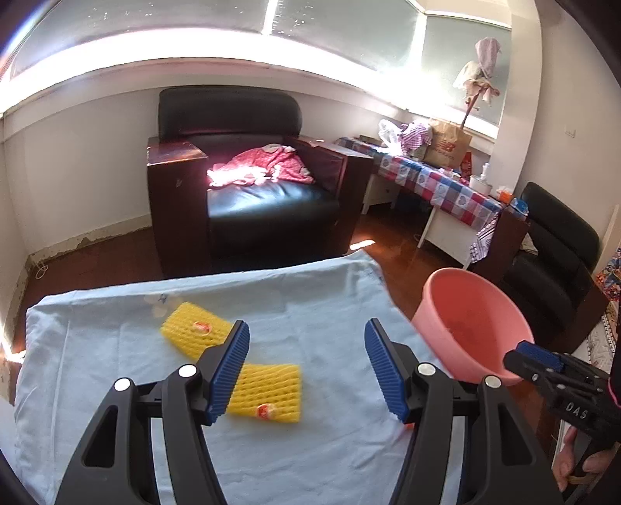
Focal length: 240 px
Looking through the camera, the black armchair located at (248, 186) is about 91 cm away.
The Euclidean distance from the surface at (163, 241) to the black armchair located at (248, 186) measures 42 cm.
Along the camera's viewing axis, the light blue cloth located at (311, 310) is 29 cm out.
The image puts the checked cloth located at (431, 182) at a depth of 127 cm.
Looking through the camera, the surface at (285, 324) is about 27 cm away.
